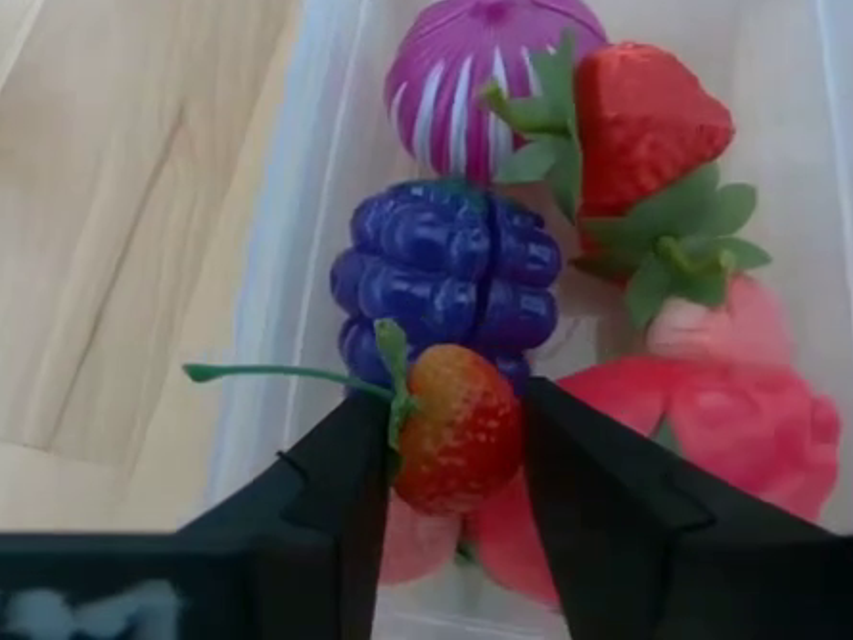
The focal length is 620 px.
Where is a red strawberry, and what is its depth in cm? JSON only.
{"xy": [656, 129], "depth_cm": 12.0}
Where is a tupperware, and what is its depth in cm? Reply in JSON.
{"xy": [788, 23], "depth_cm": 18.2}
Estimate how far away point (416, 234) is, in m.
0.12
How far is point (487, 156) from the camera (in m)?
0.14
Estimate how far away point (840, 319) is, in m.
0.15
